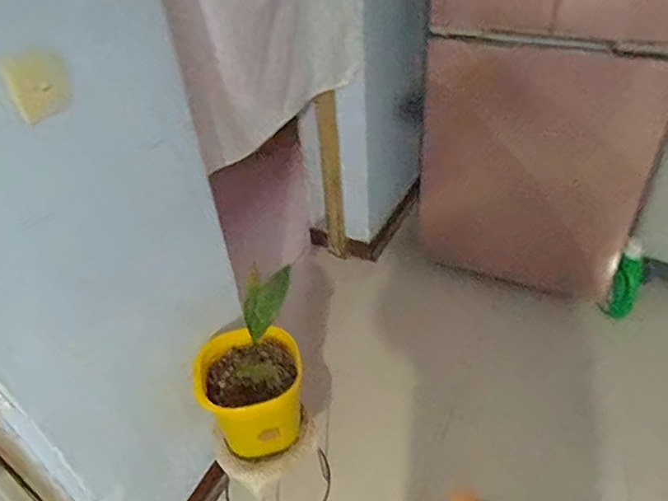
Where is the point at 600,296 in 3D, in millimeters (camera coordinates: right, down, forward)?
(1035, 178, 1955)

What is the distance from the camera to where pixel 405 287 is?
2.11 m

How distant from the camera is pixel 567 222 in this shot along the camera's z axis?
194.1 cm

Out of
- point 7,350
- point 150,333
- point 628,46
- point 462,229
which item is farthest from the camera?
point 462,229

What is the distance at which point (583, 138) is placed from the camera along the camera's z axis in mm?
1713

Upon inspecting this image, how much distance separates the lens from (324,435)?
1760 mm

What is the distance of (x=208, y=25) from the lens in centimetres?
118.8

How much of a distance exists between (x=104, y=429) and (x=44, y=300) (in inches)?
12.72

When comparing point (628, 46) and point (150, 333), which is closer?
point (150, 333)

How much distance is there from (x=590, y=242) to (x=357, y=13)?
3.944 feet

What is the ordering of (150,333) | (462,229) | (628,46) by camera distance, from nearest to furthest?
1. (150,333)
2. (628,46)
3. (462,229)

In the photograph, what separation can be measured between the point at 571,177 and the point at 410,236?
2.106ft

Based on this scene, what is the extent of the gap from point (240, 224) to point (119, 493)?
1.25 metres

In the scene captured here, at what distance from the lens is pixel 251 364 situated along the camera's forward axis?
119.4 cm

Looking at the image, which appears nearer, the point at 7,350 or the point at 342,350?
the point at 7,350

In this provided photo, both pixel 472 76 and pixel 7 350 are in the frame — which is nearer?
pixel 7 350

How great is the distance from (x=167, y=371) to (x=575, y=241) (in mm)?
1553

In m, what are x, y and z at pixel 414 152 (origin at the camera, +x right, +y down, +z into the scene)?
(0.301, -0.366, 1.890)

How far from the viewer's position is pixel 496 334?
209.9 centimetres

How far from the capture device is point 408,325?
6.912 ft

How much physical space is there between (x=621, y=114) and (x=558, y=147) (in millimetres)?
220

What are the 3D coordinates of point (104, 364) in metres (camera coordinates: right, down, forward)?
(-0.449, 0.224, 1.013)

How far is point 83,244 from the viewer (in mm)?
928
